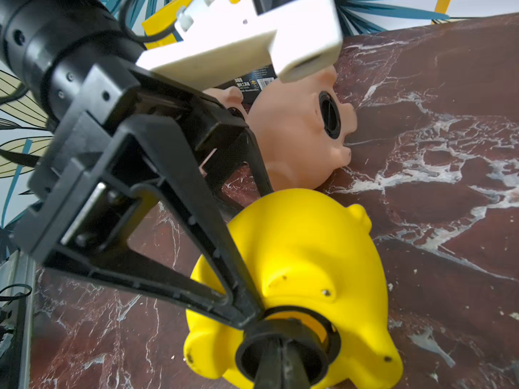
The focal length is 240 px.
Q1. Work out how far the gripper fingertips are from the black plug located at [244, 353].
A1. Something like 1.4 cm.

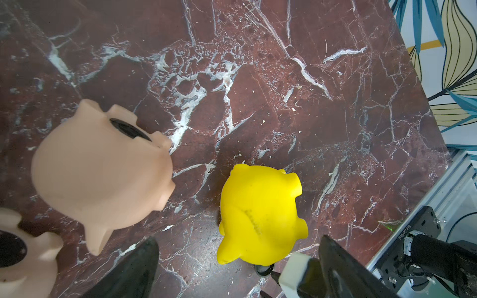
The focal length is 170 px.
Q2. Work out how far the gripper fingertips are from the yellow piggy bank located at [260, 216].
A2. Something like 9.0 cm.

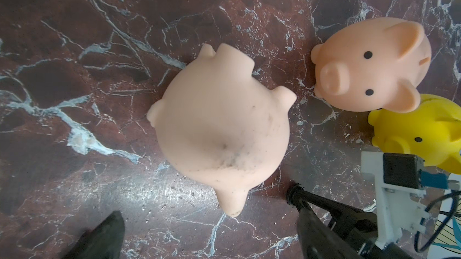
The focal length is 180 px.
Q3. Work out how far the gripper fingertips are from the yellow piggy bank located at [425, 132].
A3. Something like 35.6 cm.

